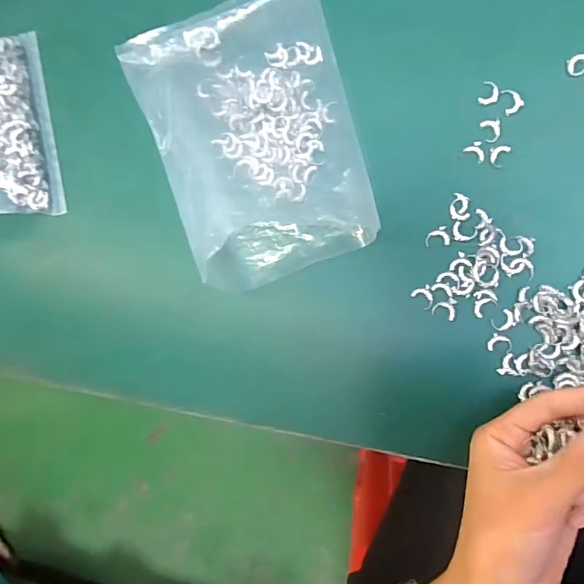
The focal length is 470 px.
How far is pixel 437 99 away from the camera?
11.94 inches

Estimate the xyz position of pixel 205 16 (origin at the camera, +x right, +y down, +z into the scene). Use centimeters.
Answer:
(-5.8, -19.4, 35.2)

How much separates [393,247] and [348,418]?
116mm

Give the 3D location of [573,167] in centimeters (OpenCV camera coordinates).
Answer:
(17.5, -7.7, 27.4)

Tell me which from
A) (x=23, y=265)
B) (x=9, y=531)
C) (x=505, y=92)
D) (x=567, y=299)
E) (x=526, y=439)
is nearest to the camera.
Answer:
(x=526, y=439)

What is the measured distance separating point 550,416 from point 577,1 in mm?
273

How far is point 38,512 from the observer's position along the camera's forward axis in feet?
3.883

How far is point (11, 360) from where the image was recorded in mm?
371

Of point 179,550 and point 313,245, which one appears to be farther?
point 179,550

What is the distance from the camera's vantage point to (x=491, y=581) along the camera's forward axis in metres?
0.200

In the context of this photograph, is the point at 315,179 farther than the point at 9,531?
No

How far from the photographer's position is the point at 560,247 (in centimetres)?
27.2

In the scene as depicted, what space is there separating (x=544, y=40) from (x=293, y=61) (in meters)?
0.166

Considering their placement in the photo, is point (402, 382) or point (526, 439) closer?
point (526, 439)

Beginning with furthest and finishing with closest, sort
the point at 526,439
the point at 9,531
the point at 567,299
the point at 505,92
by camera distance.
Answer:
the point at 9,531 > the point at 505,92 > the point at 567,299 > the point at 526,439

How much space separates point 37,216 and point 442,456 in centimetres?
33.4

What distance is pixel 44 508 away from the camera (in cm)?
118.1

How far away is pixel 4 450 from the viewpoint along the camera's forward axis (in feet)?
3.906

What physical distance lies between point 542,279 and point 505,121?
0.103 meters

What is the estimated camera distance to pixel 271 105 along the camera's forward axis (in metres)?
0.322

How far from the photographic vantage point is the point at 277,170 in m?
0.326

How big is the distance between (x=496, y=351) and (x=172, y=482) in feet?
3.247

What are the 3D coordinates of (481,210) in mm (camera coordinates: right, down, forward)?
(121, -52, 286)
